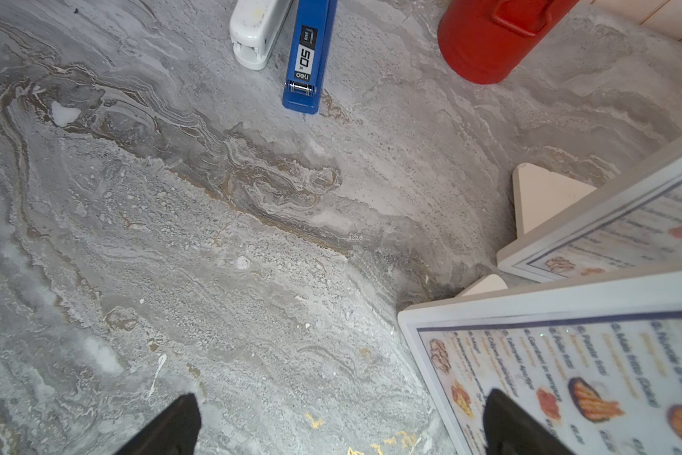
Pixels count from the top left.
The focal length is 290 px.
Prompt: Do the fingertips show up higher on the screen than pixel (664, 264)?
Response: no

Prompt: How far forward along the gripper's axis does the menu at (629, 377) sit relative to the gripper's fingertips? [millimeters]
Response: 19 mm

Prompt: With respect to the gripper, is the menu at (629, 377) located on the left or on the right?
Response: right

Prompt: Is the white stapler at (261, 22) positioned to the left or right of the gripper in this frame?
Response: left

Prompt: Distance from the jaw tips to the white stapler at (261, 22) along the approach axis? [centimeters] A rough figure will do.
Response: 22 cm

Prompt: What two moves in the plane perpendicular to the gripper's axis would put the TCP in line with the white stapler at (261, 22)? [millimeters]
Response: left 61 mm / up 127 mm

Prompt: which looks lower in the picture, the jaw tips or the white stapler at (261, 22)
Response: the jaw tips

